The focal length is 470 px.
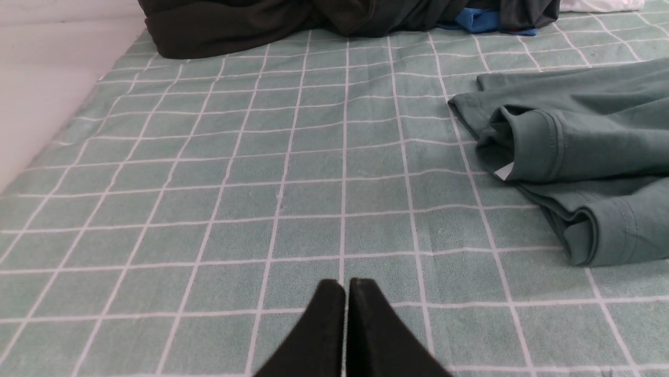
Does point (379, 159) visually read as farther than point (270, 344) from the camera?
Yes

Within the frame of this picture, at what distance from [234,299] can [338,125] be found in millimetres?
195

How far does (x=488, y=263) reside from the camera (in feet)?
0.932

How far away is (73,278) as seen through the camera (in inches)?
12.16

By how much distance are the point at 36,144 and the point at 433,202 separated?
0.382 metres

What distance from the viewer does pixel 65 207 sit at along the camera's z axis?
1.208 ft

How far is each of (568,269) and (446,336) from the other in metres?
0.086

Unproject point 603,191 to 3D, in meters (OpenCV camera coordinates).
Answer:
(0.164, -0.002, 0.291)

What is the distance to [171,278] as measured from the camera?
0.301 m

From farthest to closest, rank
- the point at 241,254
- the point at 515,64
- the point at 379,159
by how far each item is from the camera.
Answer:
the point at 515,64
the point at 379,159
the point at 241,254

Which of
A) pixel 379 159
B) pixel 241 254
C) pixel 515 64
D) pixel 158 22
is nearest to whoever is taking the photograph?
pixel 241 254

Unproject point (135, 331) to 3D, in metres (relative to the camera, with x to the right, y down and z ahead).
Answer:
(-0.116, 0.078, 0.272)

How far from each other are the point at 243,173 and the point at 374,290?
29.1cm

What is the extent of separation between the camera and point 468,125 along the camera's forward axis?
397 mm

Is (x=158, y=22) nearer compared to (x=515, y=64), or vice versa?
(x=515, y=64)

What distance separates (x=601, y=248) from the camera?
0.824 feet

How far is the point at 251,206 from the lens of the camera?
0.346 metres

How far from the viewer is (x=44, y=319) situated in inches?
11.22

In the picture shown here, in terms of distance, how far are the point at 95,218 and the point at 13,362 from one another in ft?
0.387

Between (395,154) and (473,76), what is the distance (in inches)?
5.94

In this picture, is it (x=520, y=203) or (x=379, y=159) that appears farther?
(x=379, y=159)

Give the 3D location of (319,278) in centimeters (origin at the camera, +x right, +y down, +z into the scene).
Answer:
(-1.1, 5.2, 28.8)

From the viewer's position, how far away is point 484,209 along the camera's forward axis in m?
0.320
